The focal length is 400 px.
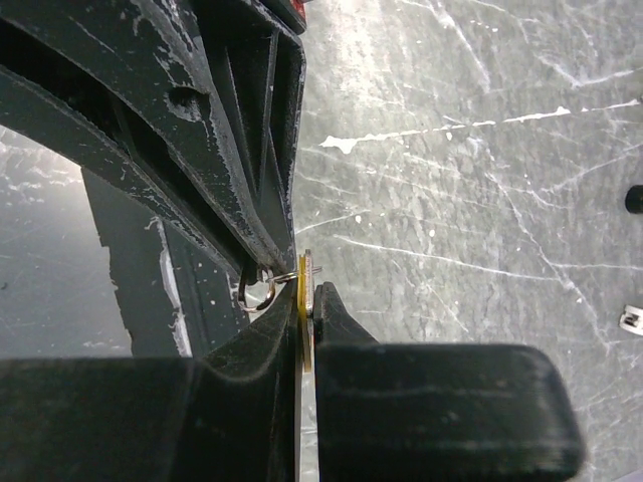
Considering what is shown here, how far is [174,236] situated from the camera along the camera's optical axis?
1.234 feet

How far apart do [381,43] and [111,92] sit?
371mm

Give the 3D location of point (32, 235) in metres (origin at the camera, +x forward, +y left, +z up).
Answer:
(0.344, 0.261, 0.002)

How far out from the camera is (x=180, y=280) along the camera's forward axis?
0.386 meters

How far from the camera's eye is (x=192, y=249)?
1.258 ft

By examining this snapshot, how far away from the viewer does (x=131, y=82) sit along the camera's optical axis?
0.070 m

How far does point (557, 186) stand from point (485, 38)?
20.7 cm

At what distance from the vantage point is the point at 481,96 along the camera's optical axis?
0.450 m

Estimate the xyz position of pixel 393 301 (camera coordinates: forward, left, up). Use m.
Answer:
(0.463, -0.075, -0.074)

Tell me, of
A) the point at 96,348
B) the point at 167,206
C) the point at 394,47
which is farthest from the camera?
the point at 394,47

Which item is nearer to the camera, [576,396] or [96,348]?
[96,348]

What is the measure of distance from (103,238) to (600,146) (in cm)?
59.5

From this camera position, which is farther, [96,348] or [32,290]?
[96,348]

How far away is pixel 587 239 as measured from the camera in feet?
1.758

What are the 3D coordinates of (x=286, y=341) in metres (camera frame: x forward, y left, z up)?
(0.094, 0.010, -0.025)

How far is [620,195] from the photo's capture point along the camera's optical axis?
0.539 m

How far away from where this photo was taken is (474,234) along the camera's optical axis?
0.480 metres

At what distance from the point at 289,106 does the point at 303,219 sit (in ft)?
0.944

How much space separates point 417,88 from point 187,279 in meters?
0.312

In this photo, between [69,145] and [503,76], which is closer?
[69,145]

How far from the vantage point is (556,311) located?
54.2cm

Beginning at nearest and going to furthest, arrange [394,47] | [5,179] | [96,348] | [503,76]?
[5,179], [96,348], [394,47], [503,76]

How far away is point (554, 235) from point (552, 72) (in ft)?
0.666
